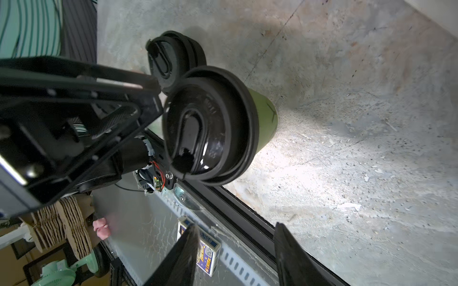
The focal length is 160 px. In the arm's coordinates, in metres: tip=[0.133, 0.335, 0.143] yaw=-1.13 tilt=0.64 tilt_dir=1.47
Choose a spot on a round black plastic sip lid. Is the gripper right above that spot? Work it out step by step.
Round black plastic sip lid: pixel (210, 125)
Going straight down, the gripper lands at: (290, 167)
Error right in the image ≈ -0.026 m
Error up in the image ≈ 0.057 m
Image right, in the arm's axes = (cos(yaw), sin(yaw)) = (cos(-1.13), sin(-1.13)) = (0.427, -0.904)
Image up, in the arm's axes = (-sin(yaw), cos(yaw)) = (0.904, 0.427)
Move = error right × image right + error up × image up = -0.026 × (0.427, -0.904) + 0.057 × (0.904, 0.427) = (0.040, 0.048) m
New position = tip + move = (0.133, 0.335) + (0.040, 0.048) = (0.173, 0.383) m
Distance to move = √(0.040² + 0.048²) = 0.062 m
Lined up (within 0.02 m)? 0.062 ≥ 0.02, so no
